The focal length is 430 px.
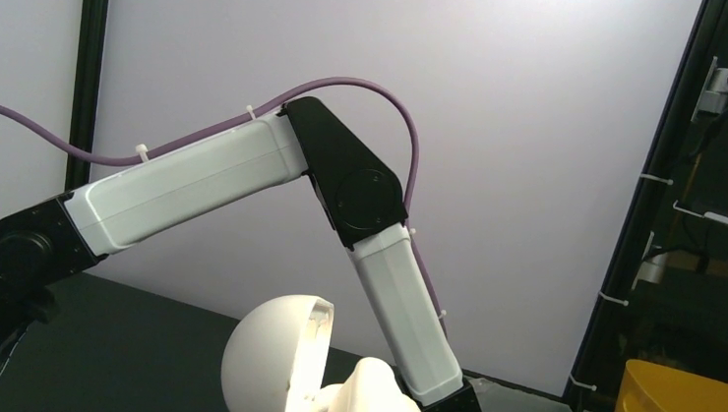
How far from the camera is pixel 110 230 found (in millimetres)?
317

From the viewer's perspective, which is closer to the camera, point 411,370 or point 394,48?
point 411,370

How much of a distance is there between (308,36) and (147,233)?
1.714 feet

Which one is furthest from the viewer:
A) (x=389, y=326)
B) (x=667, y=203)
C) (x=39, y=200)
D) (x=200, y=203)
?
(x=39, y=200)

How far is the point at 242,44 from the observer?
2.490 ft

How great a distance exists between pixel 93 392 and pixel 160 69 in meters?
0.557

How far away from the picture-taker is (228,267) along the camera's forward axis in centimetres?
79.9

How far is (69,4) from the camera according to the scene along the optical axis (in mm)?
766

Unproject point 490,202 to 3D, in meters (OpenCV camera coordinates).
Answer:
(0.214, -0.006, 0.728)

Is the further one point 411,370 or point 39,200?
point 39,200

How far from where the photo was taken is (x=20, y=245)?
29.4 centimetres

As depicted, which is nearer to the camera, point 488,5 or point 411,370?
point 411,370

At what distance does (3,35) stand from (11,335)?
0.577 metres

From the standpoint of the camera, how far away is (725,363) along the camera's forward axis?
72.3 cm

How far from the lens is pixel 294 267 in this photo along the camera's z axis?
0.781 meters

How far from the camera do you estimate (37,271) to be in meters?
0.301

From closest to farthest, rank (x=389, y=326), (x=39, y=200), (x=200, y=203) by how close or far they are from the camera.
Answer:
1. (x=200, y=203)
2. (x=389, y=326)
3. (x=39, y=200)

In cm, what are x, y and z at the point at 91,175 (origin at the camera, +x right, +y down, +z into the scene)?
(-55.1, -6.1, 85.3)

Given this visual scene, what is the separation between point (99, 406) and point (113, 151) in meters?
0.504

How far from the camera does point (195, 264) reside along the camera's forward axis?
31.84 inches

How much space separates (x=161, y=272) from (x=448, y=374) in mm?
627

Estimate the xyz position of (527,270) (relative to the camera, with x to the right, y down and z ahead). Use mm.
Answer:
(281, 112, 734)

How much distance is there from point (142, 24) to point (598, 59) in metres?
0.789
